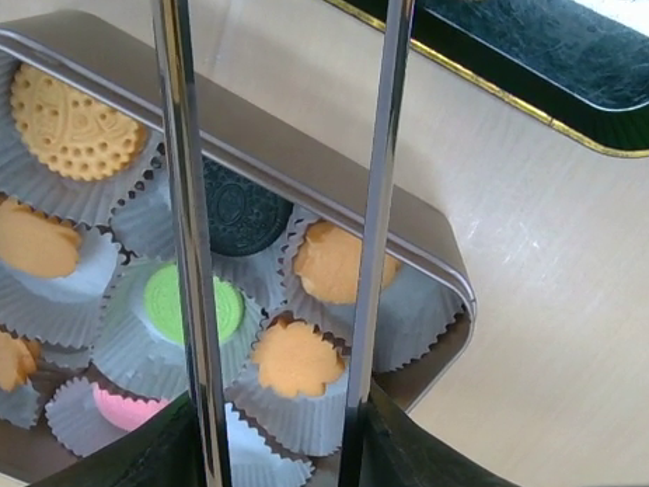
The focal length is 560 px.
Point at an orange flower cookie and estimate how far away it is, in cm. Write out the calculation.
Location: (77, 135)
Endpoints: (12, 102), (128, 163)
Apparent size = √((128 - 12)² + (163 - 102)²) = 131 px
Actual size ≈ 4.5 cm
Distance from the camera = focal length × actual size / apparent size = 560 × 4.5 / 131 = 19.2 cm
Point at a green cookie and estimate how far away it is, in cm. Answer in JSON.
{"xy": [161, 292], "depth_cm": 24.3}
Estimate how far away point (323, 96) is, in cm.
20.2
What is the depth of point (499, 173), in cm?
21.1
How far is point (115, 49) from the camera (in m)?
0.178
